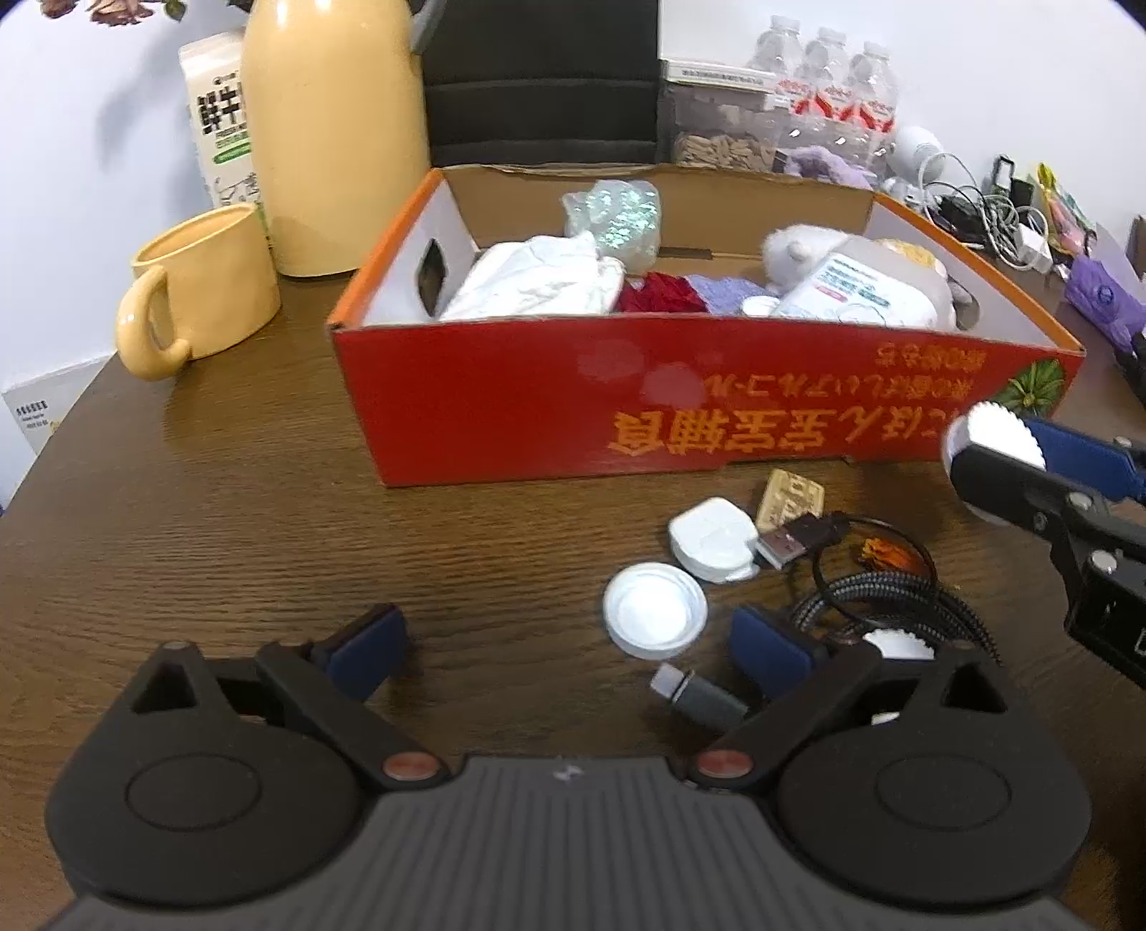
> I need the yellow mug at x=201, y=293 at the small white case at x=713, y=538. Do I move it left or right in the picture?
Right
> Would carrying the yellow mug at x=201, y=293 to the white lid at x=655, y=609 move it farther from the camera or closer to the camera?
Closer
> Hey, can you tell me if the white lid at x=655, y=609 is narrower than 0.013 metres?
No
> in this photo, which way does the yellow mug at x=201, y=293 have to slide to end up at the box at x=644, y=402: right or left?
Right
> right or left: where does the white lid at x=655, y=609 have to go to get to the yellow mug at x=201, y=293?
Left
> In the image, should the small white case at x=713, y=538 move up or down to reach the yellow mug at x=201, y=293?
Up
